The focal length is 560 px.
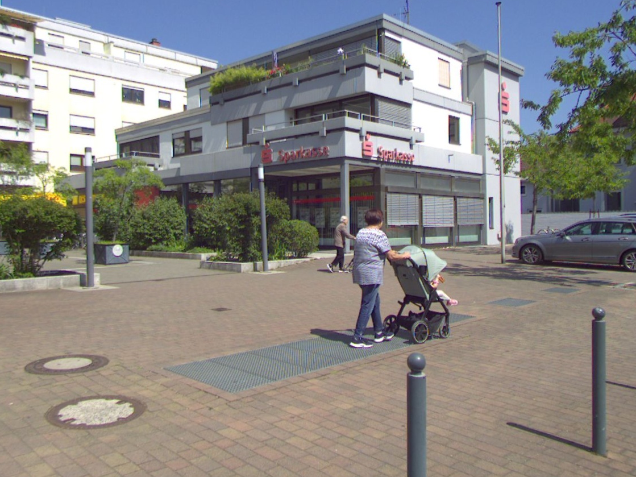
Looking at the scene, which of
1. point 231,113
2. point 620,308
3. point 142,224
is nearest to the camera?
point 620,308

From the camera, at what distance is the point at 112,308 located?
28.6 feet

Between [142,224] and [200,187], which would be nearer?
[142,224]

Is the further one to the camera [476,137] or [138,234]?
[476,137]

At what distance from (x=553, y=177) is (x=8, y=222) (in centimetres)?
1798

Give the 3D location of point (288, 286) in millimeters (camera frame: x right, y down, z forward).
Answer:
(-629, 958, 11717)

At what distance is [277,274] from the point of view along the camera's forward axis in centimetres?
1505

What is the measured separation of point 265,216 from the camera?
16259mm

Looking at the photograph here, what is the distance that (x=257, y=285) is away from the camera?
12092 millimetres

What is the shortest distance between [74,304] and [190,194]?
72.3ft

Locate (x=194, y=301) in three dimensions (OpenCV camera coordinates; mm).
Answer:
(-2123, 1033, 9548)

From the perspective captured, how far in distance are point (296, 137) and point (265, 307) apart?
1781 cm

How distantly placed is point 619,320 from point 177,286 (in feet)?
27.0

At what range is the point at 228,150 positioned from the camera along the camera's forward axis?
25.0 metres

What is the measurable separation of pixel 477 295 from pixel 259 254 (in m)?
7.93

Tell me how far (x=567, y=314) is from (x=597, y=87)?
236 inches

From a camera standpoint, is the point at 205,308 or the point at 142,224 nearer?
the point at 205,308

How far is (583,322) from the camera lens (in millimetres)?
8420

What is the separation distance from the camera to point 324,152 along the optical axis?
837 inches

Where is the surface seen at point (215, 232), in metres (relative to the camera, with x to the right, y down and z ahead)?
(-4.24, -0.23, 23.03)

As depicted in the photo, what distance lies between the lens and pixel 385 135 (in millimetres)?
23220

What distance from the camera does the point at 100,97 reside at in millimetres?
39781

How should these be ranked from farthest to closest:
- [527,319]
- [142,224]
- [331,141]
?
1. [142,224]
2. [331,141]
3. [527,319]
